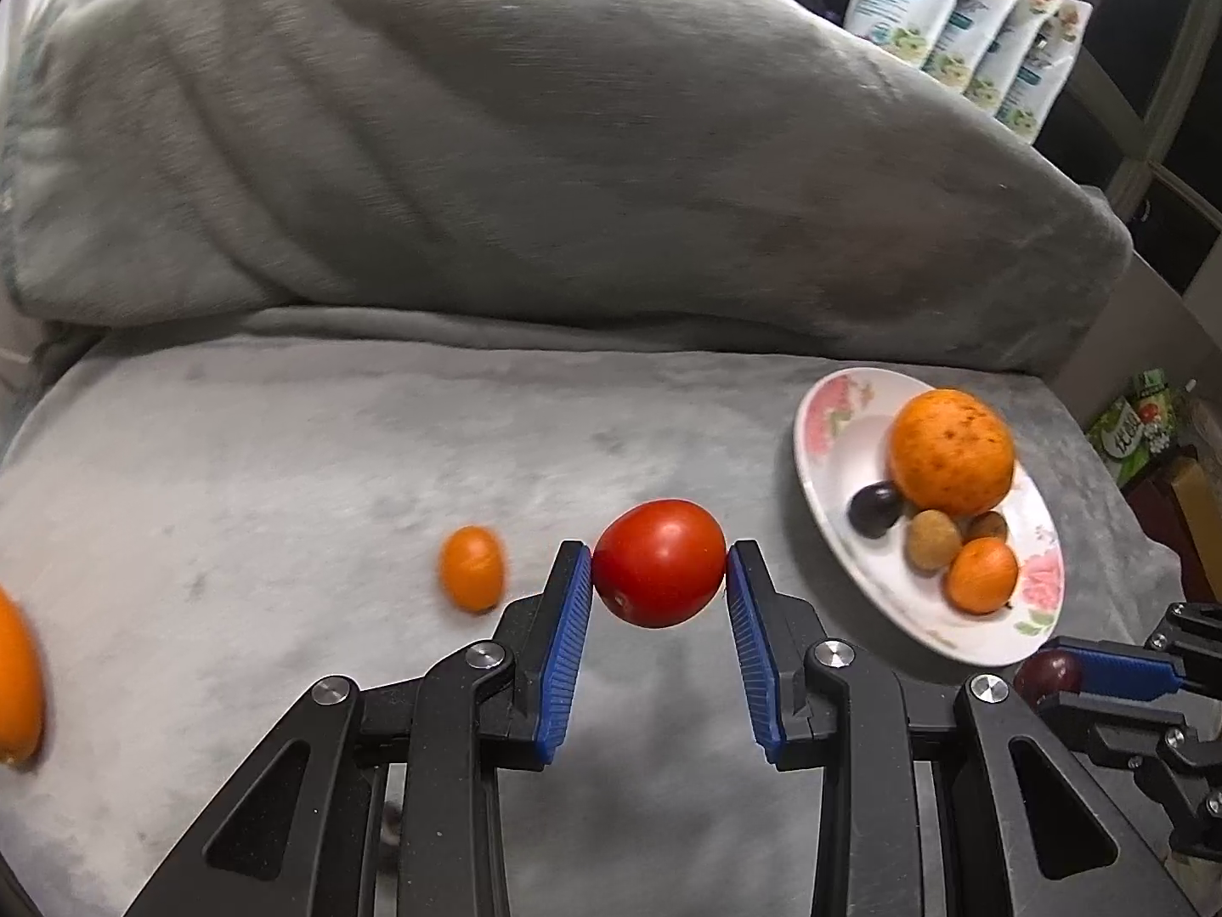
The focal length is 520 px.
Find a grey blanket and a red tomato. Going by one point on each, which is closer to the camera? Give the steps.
Grey blanket: at (223, 514), depth ≈ 14.9 cm
Red tomato: at (662, 556), depth ≈ 11.1 cm
Depths: 11.1 < 14.9
Closer to the camera: red tomato
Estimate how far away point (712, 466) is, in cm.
23.9
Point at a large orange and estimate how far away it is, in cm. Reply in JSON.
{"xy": [950, 452], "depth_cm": 22.1}
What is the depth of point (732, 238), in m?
0.239
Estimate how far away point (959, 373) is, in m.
0.382
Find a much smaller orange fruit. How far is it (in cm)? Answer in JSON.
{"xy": [473, 556], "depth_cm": 16.1}
